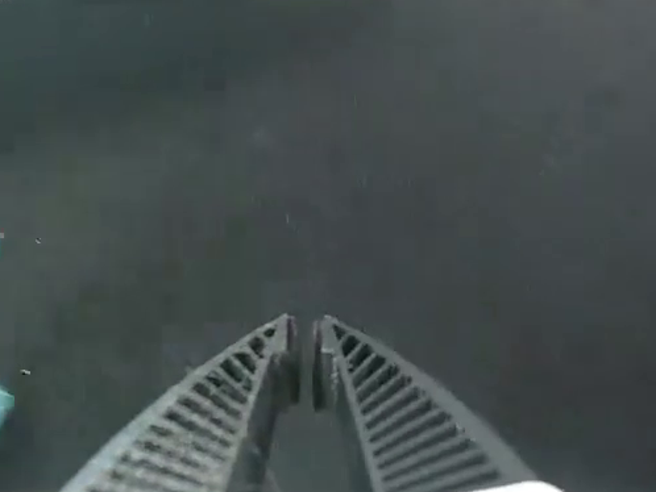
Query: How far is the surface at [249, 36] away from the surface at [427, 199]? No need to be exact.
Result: 0.17 m
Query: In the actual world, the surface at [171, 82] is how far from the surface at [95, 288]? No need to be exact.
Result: 0.14 m
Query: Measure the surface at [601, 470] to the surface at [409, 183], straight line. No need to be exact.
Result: 0.16 m
